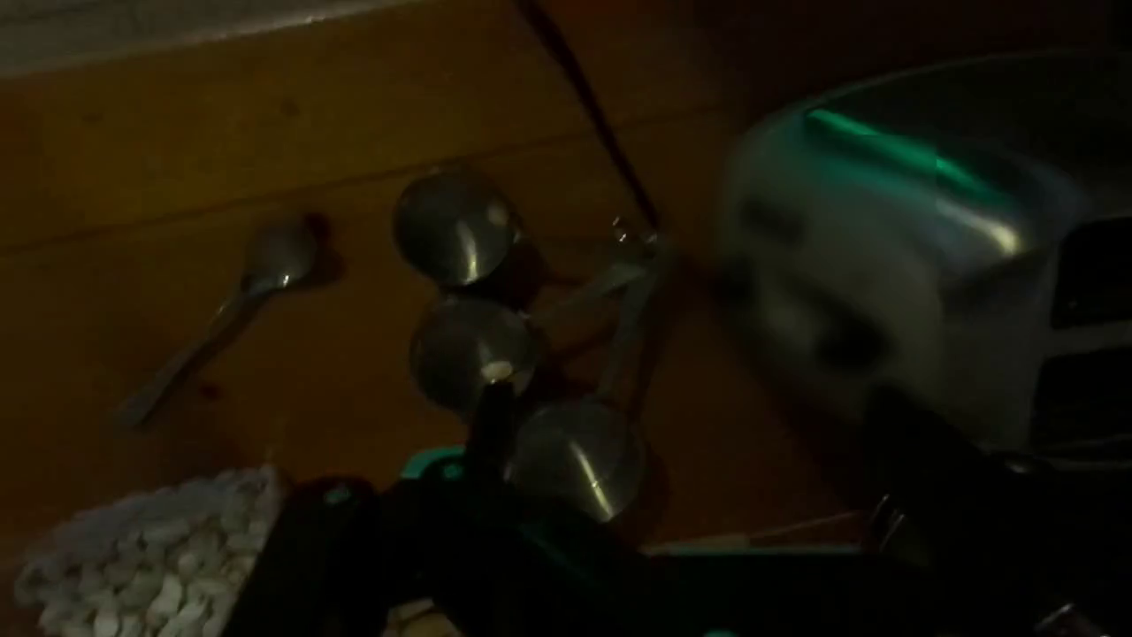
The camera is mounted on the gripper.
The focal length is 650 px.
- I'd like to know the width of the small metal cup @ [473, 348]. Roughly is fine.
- 7 centimeters
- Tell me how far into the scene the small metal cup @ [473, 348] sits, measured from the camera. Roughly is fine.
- 39 centimeters
